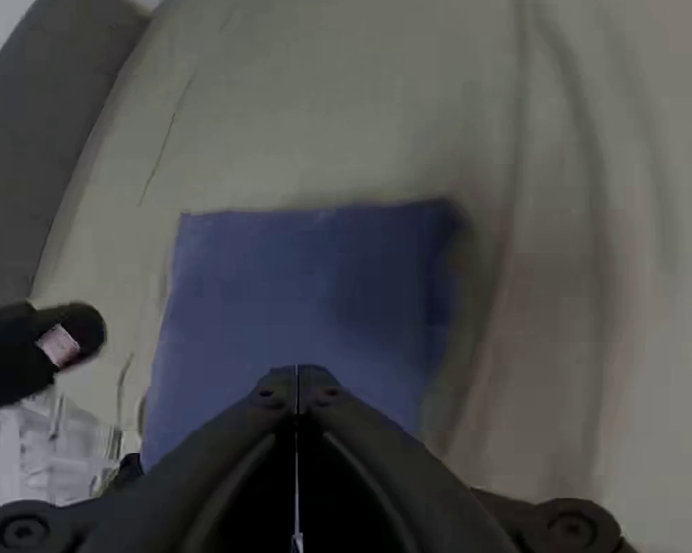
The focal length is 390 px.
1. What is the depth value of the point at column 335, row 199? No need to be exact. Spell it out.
two hundred eighty-eight millimetres
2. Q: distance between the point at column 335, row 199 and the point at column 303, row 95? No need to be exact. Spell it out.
one hundred thirty-four millimetres
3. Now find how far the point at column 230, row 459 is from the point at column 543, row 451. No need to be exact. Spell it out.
one hundred sixty-four millimetres
